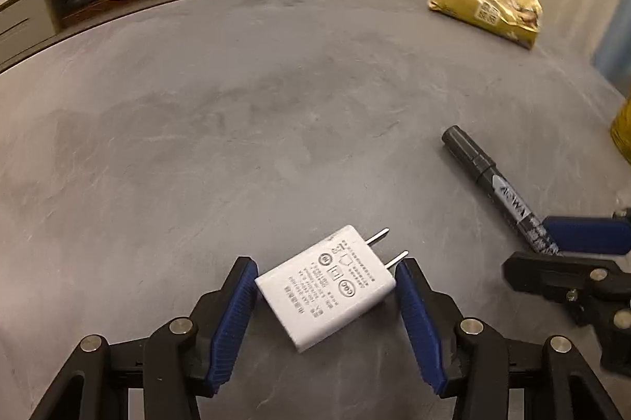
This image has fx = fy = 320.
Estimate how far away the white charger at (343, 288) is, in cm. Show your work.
Physical span ≈ 3.0 cm
Opposite edges: (317, 243), (359, 315)
Span in pixels = √((359 − 317)² + (315 − 243)²) = 83 px
Distance = focal length × physical span / span in pixels = 320 × 3.0 / 83 = 11.6 cm
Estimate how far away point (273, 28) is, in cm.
25.7
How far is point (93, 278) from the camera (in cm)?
11.6
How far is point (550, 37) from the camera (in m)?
0.346
